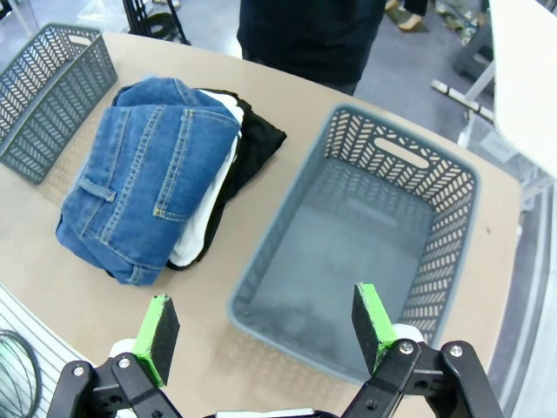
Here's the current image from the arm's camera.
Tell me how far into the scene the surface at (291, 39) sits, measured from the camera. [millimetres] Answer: 594 millimetres
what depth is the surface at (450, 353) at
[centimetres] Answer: 8.8 centimetres
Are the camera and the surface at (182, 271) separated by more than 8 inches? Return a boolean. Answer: true
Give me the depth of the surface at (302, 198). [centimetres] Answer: 45.3 centimetres
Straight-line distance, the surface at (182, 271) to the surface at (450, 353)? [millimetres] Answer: 400 millimetres
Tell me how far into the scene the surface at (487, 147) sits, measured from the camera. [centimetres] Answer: 154.2 centimetres
